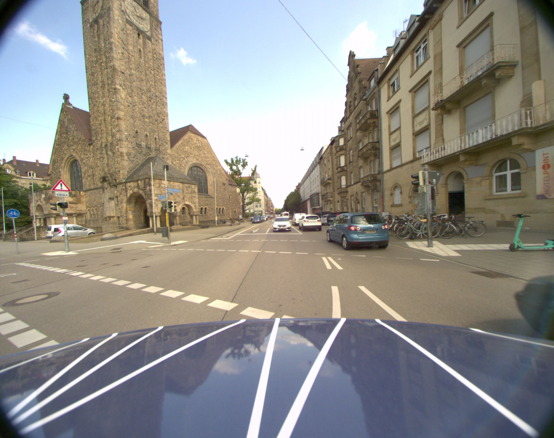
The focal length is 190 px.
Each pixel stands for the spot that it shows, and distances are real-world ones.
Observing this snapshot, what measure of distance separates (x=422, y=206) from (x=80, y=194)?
4352 centimetres

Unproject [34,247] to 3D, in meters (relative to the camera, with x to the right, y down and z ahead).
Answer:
(-21.97, 2.36, 17.55)

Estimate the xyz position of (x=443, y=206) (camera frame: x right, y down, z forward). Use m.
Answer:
(11.80, -1.04, 13.89)

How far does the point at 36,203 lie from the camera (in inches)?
1124

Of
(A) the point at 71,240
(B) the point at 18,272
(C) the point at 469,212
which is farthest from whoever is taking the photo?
(A) the point at 71,240

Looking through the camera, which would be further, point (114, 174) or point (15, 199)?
point (15, 199)

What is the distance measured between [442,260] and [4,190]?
194 ft

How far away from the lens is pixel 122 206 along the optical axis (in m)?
25.4

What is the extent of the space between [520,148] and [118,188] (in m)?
36.2

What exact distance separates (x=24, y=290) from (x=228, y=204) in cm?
4156

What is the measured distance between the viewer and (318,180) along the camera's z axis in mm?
57609

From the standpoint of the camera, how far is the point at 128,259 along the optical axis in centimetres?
942

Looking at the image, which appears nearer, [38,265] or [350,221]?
[350,221]

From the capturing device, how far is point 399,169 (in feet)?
61.2

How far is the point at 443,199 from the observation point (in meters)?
13.9

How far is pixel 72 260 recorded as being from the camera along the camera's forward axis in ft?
33.0

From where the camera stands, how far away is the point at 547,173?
27.7 feet

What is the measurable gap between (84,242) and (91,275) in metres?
16.9

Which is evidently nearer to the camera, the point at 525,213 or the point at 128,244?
the point at 525,213

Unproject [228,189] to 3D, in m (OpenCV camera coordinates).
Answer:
(-11.90, -7.56, 46.29)

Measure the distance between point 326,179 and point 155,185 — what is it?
3125 centimetres

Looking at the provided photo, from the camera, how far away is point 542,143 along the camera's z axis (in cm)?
852

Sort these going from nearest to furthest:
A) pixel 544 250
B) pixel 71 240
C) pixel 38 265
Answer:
pixel 544 250 → pixel 38 265 → pixel 71 240
